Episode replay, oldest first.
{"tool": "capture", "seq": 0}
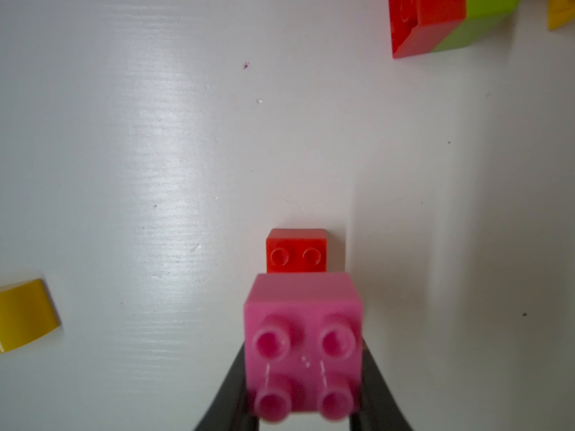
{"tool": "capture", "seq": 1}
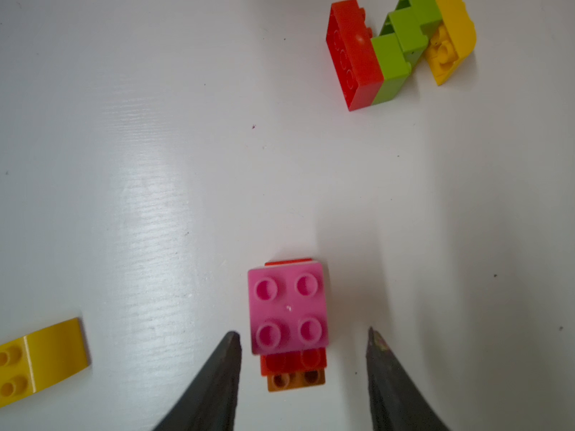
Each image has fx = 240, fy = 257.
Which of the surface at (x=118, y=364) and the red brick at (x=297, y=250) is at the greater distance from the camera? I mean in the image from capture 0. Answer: The surface at (x=118, y=364)
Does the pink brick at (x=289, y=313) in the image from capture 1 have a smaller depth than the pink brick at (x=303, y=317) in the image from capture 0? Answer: No
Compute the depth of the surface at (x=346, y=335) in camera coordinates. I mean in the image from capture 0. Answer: 0.062m
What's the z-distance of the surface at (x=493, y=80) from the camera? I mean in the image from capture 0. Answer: 0.119m
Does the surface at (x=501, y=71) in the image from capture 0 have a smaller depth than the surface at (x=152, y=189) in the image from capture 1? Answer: Yes
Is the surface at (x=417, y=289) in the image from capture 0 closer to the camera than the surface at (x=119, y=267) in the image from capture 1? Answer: Yes
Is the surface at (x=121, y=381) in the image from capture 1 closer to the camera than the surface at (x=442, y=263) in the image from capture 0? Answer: No
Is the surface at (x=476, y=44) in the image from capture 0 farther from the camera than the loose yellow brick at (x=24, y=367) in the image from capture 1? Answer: No
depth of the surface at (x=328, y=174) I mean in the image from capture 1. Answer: 0.181m
